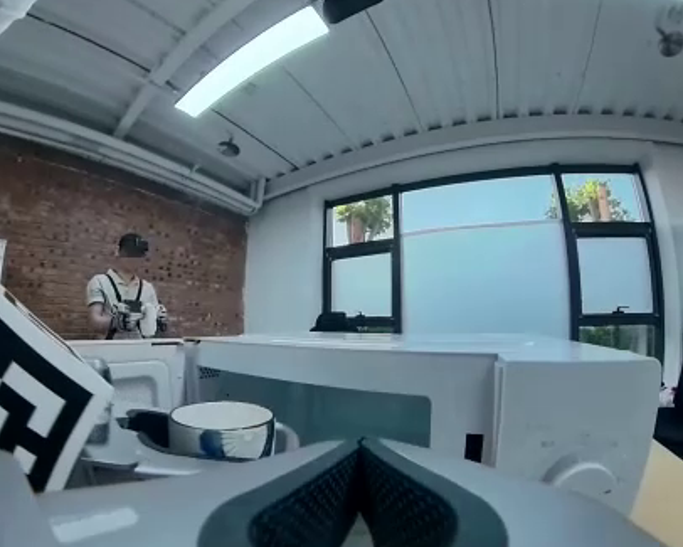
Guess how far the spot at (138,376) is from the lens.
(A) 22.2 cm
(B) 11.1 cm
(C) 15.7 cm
(A)
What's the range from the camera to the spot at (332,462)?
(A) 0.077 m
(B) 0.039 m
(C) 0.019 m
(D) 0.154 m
(A)
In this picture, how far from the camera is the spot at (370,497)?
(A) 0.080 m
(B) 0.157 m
(A)
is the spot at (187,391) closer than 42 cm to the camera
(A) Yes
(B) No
(A)
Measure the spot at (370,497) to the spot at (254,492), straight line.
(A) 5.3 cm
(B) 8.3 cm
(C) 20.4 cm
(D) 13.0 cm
(A)
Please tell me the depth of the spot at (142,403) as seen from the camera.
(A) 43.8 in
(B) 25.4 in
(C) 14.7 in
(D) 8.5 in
(D)
